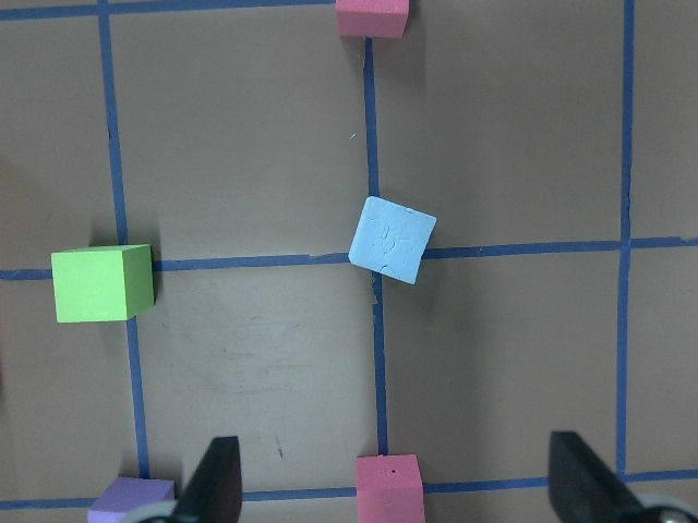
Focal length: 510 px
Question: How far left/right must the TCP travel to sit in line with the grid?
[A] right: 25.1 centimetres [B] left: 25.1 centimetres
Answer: [A]

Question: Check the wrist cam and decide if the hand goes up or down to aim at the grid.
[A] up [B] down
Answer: [A]

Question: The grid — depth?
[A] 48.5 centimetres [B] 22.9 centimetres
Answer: [A]

